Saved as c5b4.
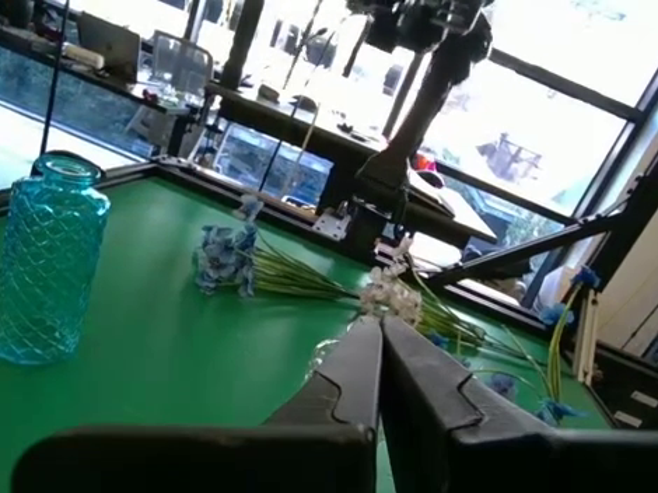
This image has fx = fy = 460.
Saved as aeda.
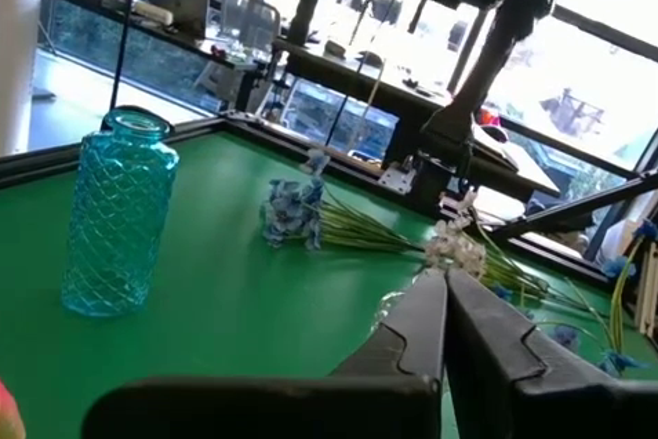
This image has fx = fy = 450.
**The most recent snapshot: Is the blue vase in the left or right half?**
Left.

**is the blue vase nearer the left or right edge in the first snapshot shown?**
Left.

